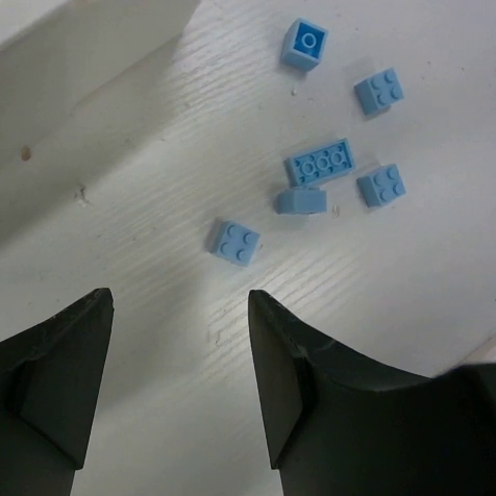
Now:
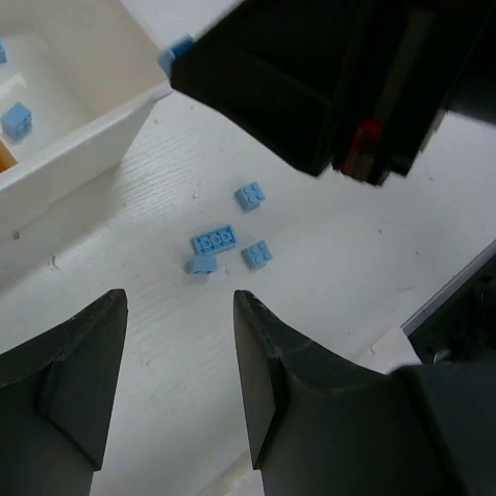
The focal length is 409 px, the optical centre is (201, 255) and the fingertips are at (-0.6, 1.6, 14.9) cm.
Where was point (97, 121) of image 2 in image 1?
out of view
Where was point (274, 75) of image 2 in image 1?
out of view
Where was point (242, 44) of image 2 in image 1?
out of view
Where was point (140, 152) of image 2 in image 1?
[212, 17]
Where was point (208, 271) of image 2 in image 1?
[308, 212]
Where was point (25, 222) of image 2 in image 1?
[36, 133]
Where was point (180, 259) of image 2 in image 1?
[269, 192]
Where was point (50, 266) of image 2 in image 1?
[79, 200]
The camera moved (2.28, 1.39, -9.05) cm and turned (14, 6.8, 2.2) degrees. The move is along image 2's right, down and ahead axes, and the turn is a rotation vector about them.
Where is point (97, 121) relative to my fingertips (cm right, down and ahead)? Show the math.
Same point in image 1: out of view, so can't triangulate
Depth by eye ≈ 18.8 cm
Right of the camera = (x - centre x) * depth / focal length = (97 - 201) * 18.8 / 409 = -4.8 cm
Down from the camera = (y - centre y) * depth / focal length = (121 - 255) * 18.8 / 409 = -6.2 cm
Offset = (right, down, depth) - fingertips = (-4.8, -6.2, 18.8) - (-0.6, 1.6, 14.9) = (-4.2, -7.8, 3.9) cm
Between the fingers? no
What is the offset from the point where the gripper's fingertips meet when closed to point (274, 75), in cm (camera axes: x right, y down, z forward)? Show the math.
Same point in image 1: out of view, so can't triangulate
Depth by eye ≈ 13.4 cm
Right of the camera = (x - centre x) * depth / focal length = (274 - 201) * 13.4 / 409 = 2.4 cm
Down from the camera = (y - centre y) * depth / focal length = (75 - 255) * 13.4 / 409 = -5.9 cm
Offset = (right, down, depth) - fingertips = (2.4, -5.9, 13.4) - (-0.6, 1.6, 14.9) = (3.0, -7.5, -1.5) cm
Between the fingers? no
